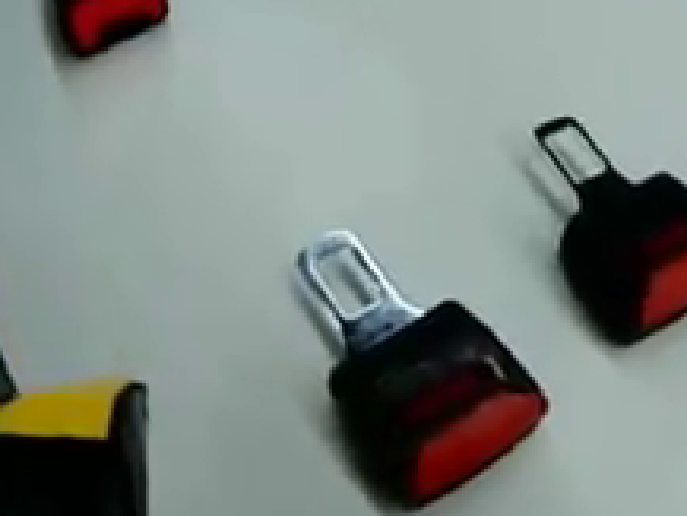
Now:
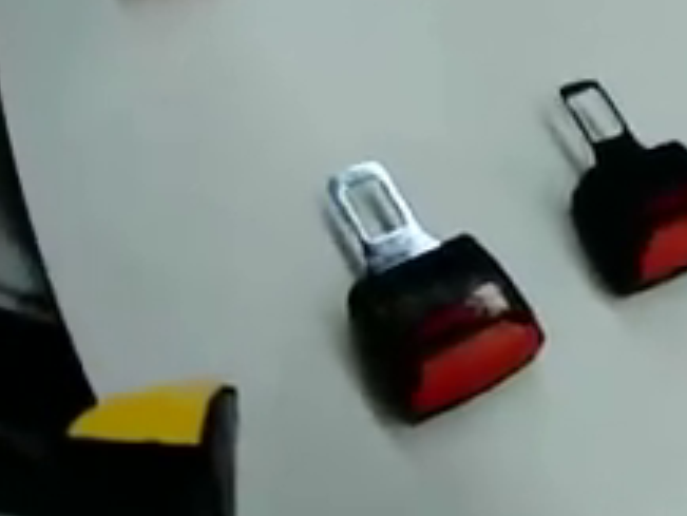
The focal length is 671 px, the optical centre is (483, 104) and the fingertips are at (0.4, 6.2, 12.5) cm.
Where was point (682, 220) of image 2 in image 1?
[680, 257]
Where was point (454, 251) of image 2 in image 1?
[440, 320]
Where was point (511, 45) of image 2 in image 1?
[477, 88]
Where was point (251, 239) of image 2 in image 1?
[220, 321]
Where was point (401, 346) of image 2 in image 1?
[393, 428]
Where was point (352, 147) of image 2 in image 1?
[320, 213]
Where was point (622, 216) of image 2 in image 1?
[615, 261]
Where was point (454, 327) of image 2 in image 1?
[448, 403]
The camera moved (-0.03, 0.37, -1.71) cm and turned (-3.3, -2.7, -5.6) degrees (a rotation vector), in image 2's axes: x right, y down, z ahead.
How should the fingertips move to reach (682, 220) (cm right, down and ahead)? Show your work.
In image 1: (680, 257)
Lens distortion: too large to triangulate
Depth ~ 22.4 cm
Right of the camera ~ 6.9 cm
Down from the camera ~ 4.0 cm
Offset = (right, down, depth) - fingertips = (6.9, 4.0, 22.4) - (0.4, 6.2, 12.5) = (6.5, -2.2, 9.9) cm
Would closing now pinch that exact spot? no
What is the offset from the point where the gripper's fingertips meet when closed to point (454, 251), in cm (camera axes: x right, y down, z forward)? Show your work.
In image 1: (440, 320)
Lens distortion: too large to triangulate
Depth ~ 20.8 cm
Right of the camera = (x - centre x) * depth / focal length = (454 - 483) * 20.8 / 671 = -0.9 cm
Down from the camera = (y - centre y) * depth / focal length = (251 - 104) * 20.8 / 671 = 4.6 cm
Offset = (right, down, depth) - fingertips = (-0.9, 4.6, 20.8) - (0.4, 6.2, 12.5) = (-1.3, -1.6, 8.3) cm
Would closing now pinch that exact spot? no
